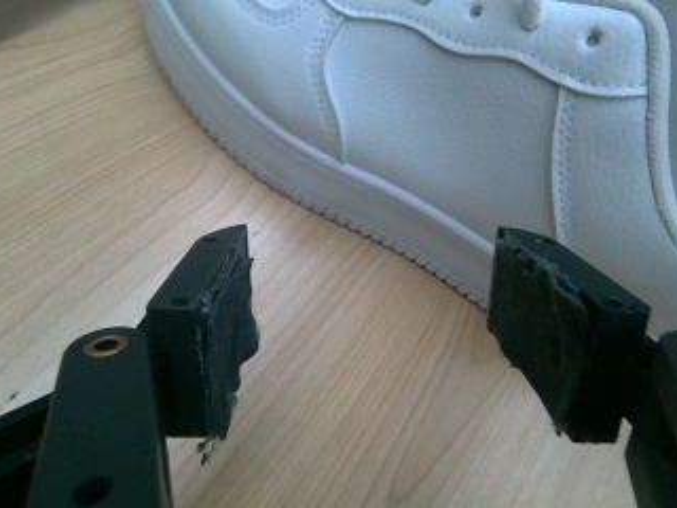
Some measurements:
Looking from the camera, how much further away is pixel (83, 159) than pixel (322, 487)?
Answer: 2.6 centimeters
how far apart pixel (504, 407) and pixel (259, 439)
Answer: 9.0 centimeters
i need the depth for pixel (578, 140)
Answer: 12.3 centimeters
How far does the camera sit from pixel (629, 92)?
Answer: 11.4 centimeters
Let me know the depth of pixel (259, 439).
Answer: 14.3 centimeters
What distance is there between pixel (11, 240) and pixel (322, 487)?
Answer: 12.9 centimeters
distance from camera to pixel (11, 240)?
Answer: 14.9 centimeters
